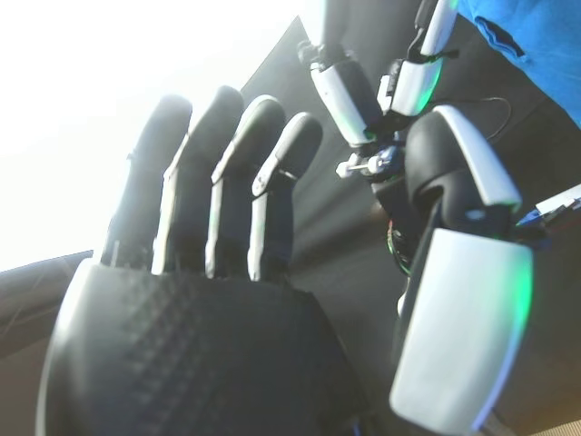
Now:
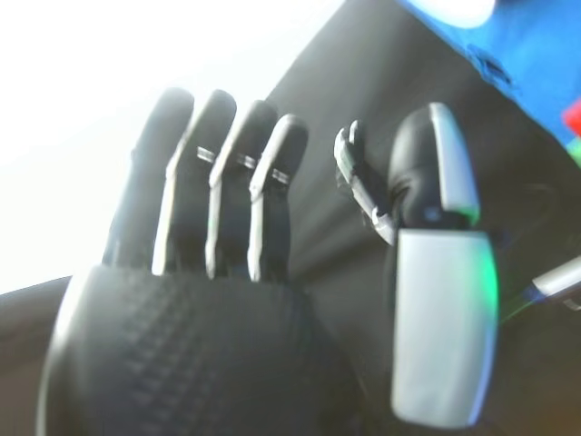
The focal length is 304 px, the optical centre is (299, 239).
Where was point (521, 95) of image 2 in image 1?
[531, 69]
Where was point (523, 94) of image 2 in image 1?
[533, 68]
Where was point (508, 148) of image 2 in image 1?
[514, 128]
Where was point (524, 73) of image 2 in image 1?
[535, 43]
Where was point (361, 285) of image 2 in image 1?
[360, 270]
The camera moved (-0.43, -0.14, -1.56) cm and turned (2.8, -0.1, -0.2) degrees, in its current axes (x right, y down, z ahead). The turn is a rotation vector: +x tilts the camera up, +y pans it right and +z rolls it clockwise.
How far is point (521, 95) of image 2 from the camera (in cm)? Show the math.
In image 1: (531, 69)
Lens distortion: too large to triangulate
Depth by eye ≈ 36.8 cm
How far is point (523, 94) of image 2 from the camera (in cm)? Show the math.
In image 1: (533, 68)
Lens distortion: too large to triangulate
Depth by eye ≈ 36.4 cm
